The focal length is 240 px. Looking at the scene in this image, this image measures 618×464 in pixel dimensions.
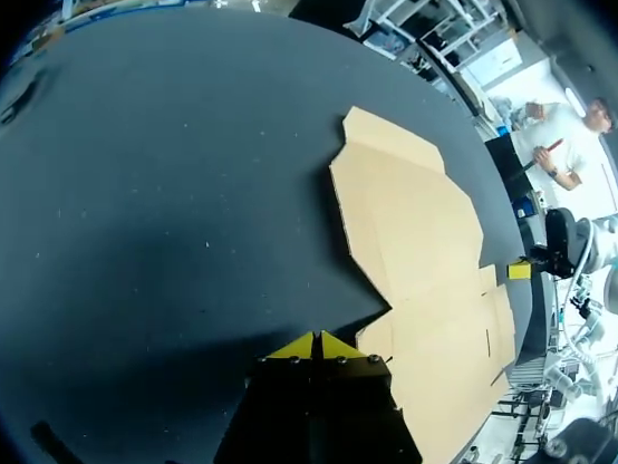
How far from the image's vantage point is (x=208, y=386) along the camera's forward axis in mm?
92

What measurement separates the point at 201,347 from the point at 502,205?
669 millimetres

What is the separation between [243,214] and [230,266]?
31 mm

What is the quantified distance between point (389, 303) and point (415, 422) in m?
0.12

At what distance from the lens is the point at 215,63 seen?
16.5 centimetres

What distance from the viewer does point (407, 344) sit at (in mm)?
159

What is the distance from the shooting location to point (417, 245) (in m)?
0.20

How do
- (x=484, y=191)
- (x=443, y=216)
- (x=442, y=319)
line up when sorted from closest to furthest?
(x=442, y=319), (x=443, y=216), (x=484, y=191)

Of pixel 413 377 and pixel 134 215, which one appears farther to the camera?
pixel 413 377

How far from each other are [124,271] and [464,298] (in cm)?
30.7

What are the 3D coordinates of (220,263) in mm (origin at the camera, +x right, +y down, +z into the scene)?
(-47, 16, 119)

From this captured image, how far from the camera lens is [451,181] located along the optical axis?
290 mm

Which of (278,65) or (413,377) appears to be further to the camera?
(278,65)

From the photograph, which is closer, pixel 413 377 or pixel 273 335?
pixel 273 335

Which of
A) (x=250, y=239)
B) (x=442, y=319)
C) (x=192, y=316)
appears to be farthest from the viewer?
(x=442, y=319)

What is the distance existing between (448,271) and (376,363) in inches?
7.34

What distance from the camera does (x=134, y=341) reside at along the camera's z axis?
0.272 ft

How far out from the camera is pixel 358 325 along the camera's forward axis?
5.72 inches

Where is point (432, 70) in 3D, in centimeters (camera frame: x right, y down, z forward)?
(161.8, -223.8, 230.0)

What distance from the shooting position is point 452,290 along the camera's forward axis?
0.21 meters

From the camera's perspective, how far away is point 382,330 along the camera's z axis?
0.476 feet

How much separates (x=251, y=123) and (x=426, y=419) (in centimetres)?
29.6

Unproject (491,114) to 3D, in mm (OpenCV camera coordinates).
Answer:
(1127, -780, 1006)
